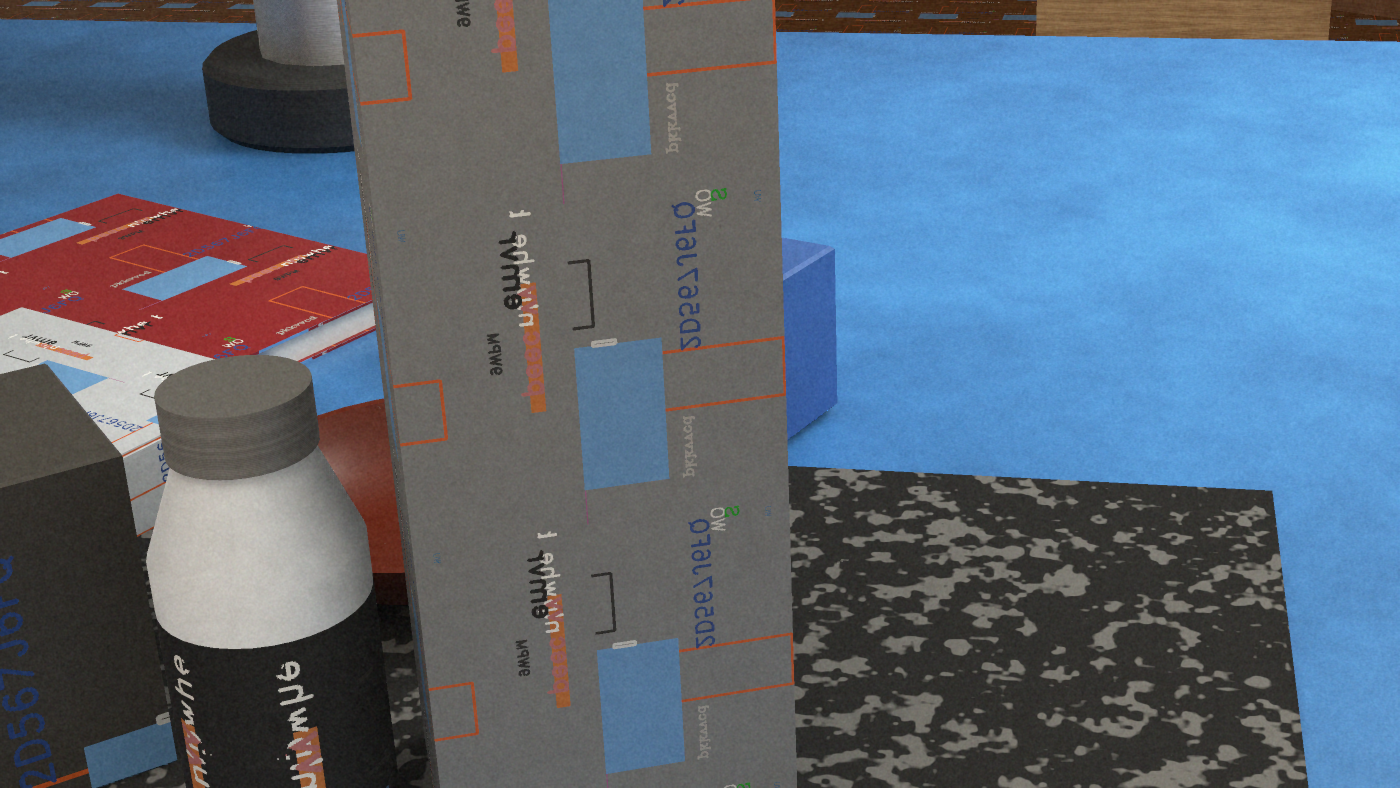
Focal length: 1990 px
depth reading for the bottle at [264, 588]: 381 millimeters
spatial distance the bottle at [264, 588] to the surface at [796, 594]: 184 millimeters
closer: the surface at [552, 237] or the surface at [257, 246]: the surface at [552, 237]
